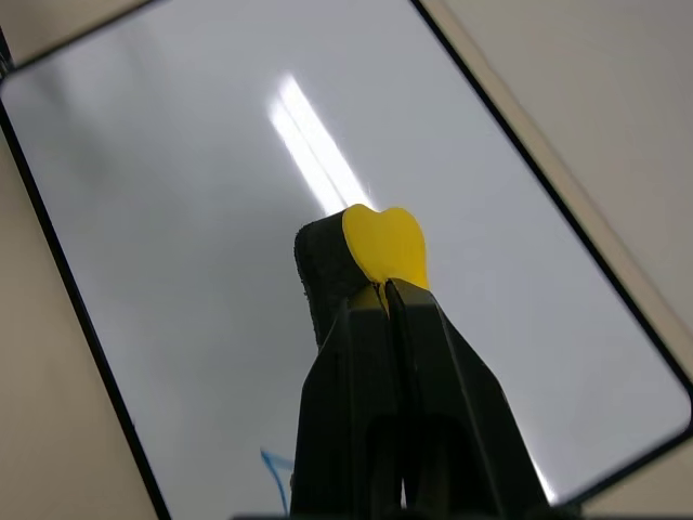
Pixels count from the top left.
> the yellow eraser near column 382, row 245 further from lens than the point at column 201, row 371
No
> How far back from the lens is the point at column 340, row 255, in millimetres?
~113 millimetres
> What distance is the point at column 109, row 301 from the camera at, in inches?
~8.5 inches
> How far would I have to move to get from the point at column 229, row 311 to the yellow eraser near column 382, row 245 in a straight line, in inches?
~4.6 inches
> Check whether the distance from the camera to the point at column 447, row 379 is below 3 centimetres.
No
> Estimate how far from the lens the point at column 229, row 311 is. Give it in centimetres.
~21.0 centimetres
